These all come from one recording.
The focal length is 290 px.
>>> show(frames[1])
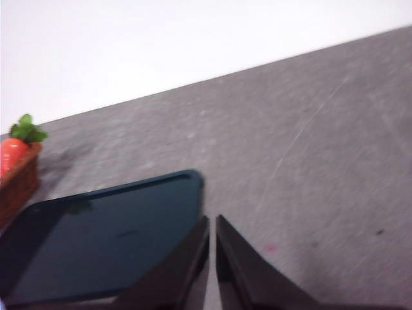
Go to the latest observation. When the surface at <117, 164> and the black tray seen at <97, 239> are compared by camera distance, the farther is the surface at <117, 164>.
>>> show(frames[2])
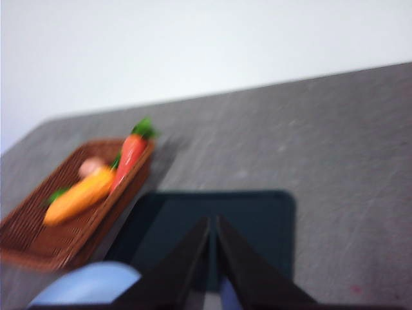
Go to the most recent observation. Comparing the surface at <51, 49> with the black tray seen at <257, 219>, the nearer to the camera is the black tray seen at <257, 219>.
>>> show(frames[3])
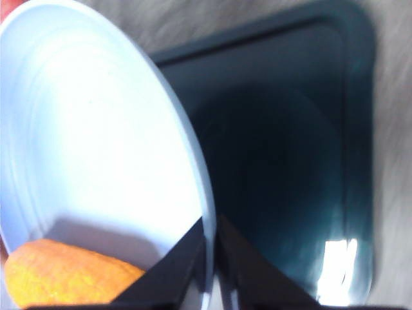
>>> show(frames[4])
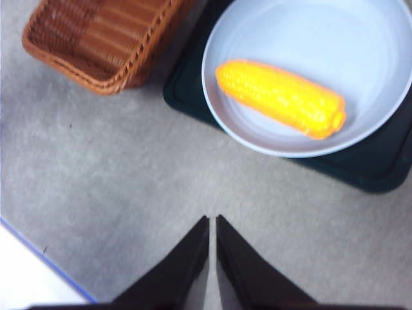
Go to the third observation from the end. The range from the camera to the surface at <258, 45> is 677 mm.
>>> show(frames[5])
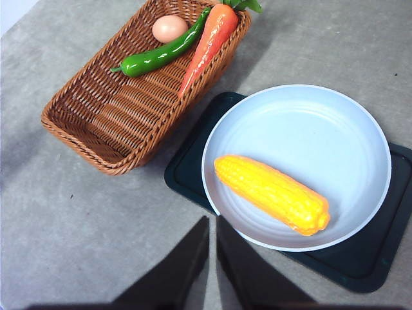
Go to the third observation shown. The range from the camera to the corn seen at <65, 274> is 149 mm.
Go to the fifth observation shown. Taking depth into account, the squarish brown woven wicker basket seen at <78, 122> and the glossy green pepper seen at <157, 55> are 158 mm apart.
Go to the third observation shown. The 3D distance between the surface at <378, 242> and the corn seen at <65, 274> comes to 159 mm.
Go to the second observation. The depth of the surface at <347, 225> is 366 mm.
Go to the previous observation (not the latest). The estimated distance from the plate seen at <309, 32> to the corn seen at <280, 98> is 102 mm.
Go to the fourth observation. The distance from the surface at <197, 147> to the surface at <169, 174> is 45 mm.
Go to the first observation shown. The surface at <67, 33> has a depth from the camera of 650 mm.
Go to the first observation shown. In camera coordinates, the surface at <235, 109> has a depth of 518 mm.
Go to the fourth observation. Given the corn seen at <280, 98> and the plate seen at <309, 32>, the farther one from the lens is the plate.
